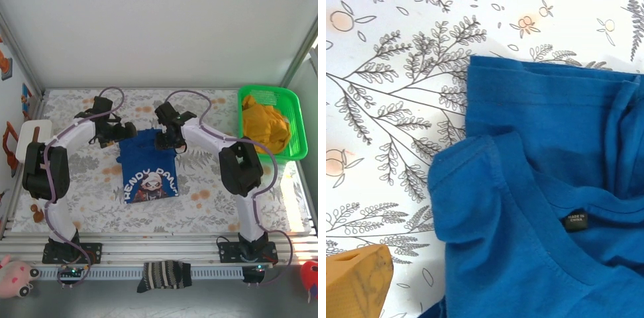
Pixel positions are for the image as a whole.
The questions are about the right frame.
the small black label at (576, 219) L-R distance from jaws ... right: 1.4 inches
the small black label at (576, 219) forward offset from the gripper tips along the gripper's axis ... 2.5 inches
